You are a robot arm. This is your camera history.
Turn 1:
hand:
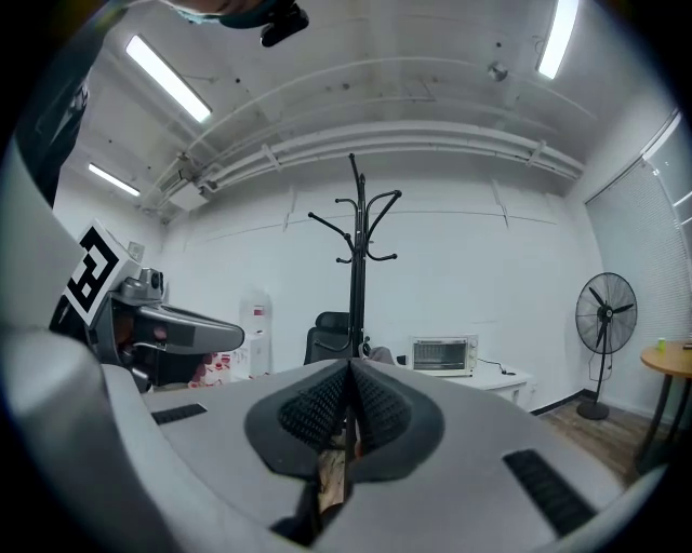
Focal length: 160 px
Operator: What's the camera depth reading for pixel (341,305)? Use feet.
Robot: Around 5.2 ft.
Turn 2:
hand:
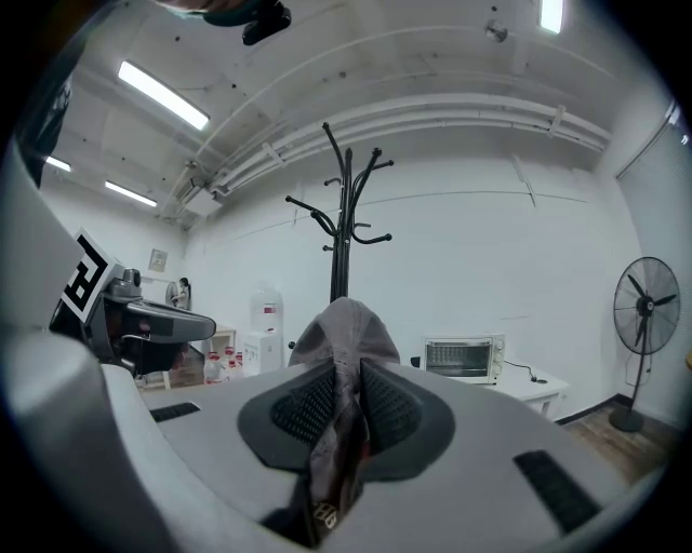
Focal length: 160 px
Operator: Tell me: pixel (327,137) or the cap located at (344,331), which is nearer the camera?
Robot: the cap located at (344,331)
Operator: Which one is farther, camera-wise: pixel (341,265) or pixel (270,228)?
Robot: The farther one is pixel (270,228).
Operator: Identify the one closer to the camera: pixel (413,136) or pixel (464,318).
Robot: Pixel (464,318), I think.
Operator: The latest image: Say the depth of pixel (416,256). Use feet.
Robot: Somewhere near 4.3 ft.
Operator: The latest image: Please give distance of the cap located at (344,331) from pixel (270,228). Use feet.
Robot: That's roughly 7.9 ft.
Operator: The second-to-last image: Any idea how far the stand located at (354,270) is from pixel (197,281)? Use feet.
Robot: Looks like 10.5 ft.
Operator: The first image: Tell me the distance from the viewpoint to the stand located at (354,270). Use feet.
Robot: It's about 1.9 ft away.
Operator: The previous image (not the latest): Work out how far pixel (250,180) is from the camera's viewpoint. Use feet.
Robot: 8.0 ft.
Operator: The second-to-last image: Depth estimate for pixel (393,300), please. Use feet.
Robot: Pixel (393,300) sits about 4.8 ft away.
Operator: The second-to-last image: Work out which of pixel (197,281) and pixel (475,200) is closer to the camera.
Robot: Pixel (475,200), it seems.
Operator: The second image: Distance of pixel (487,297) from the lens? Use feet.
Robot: Looks like 3.4 ft.
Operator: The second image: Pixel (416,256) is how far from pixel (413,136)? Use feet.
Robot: Straight line: 5.1 ft.
